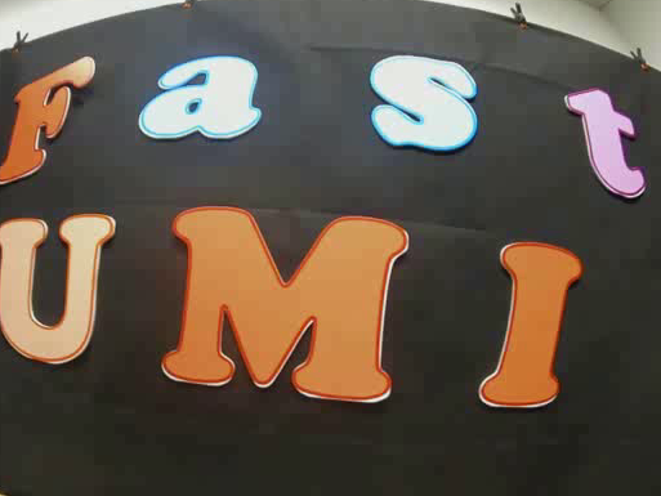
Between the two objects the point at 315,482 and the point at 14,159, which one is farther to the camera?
the point at 14,159

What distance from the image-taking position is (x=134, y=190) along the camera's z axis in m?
0.624

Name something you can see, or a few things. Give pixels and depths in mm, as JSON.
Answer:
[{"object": "black cloth wall", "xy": [336, 448], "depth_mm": 552}]

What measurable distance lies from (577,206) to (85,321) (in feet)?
2.878

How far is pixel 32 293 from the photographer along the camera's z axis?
0.581 m

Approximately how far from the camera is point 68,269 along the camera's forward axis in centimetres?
59.0

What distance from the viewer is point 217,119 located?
658mm

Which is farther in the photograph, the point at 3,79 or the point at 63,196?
the point at 3,79

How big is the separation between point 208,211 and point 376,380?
1.252 feet

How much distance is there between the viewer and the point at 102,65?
0.694 m

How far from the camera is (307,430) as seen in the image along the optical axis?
1.819 ft

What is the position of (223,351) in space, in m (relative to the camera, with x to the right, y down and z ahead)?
(-0.155, 0.168, 0.566)

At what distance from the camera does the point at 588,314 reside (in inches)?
23.95

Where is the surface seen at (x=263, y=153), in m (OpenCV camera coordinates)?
(-0.100, -0.173, 0.641)

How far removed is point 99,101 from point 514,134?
764 mm

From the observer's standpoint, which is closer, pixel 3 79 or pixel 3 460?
pixel 3 460

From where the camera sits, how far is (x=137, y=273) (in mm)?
591

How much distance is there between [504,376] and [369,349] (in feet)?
0.747
